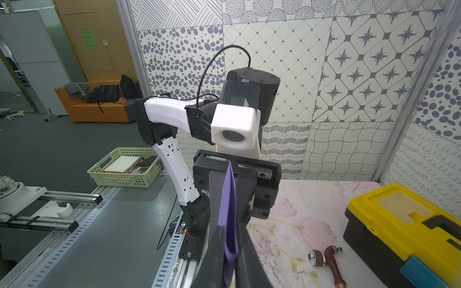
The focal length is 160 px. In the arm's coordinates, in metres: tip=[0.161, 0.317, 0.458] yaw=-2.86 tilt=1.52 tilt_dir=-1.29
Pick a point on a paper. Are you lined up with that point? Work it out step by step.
Paper: pixel (228, 207)
Where the gripper would land, going straight down: (229, 232)
Offset right in the picture: about -0.001 m
Offset up in the picture: about 0.007 m
Picture right, in the arm's axes = (cos(yaw), sin(yaw)) = (cos(-2.86), sin(-2.86)) = (-0.961, -0.278)
Picture up, in the arm's axes = (-sin(yaw), cos(yaw)) = (0.278, -0.961)
Move = offset right * picture right + offset up * picture up = -0.001 * (-0.961, -0.278) + 0.007 * (0.278, -0.961) = (0.003, -0.006) m
Target = tip + move = (0.161, 0.317) + (0.003, -0.006) = (0.164, 0.311) m
Length of the move = sqrt(0.003^2 + (-0.006)^2) = 0.007 m
Lined up (within 0.02 m)? 0.007 < 0.02, so yes
